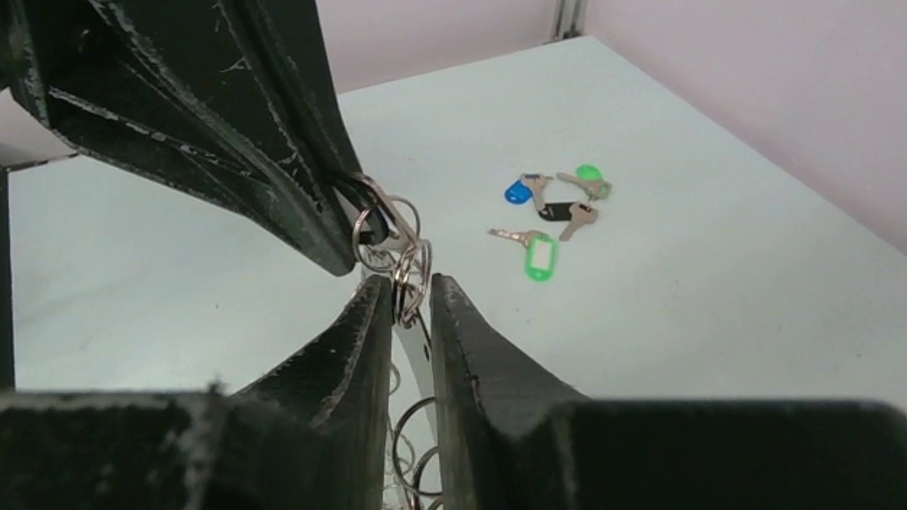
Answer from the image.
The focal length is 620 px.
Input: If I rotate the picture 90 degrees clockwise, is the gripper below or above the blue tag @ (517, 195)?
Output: above
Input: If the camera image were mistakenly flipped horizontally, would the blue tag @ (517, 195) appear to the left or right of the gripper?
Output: left
